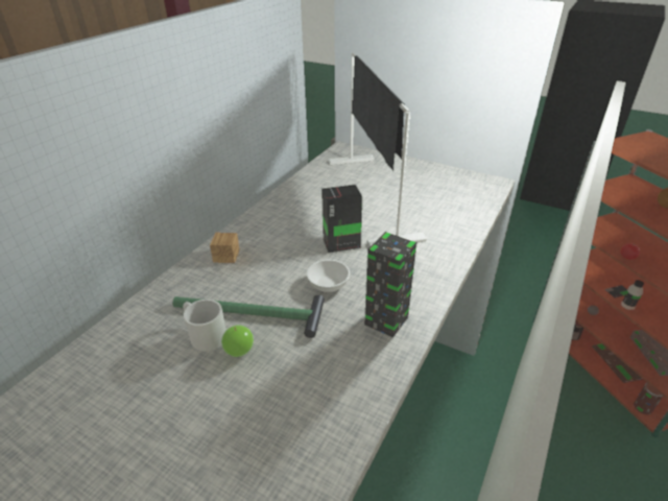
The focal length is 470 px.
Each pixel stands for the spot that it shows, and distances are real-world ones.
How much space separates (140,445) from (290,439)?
25.9 cm

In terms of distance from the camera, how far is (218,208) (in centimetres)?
155.3

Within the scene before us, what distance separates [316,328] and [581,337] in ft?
5.379

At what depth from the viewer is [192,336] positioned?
965mm

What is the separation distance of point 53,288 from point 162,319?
28.5 cm

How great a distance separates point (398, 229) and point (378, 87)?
0.375 metres

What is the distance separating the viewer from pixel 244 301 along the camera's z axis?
1103mm

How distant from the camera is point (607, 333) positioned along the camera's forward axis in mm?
1918

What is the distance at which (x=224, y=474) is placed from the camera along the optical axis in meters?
0.771

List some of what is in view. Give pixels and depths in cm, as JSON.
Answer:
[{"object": "mug", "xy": [205, 332], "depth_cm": 95.0}, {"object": "block", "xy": [224, 247], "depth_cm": 118.9}, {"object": "bowl", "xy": [328, 275], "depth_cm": 116.8}, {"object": "hammer", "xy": [270, 311], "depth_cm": 104.4}]

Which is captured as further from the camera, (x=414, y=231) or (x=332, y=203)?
(x=414, y=231)

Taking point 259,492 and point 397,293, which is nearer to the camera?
point 259,492

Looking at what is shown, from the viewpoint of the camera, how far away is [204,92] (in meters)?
1.347

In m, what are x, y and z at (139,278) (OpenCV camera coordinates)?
(-0.551, 0.078, 1.334)

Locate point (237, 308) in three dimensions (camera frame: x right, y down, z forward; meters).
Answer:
(-0.216, 0.130, 1.053)

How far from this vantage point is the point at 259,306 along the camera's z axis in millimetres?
1052

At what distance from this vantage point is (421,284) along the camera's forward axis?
114.5cm
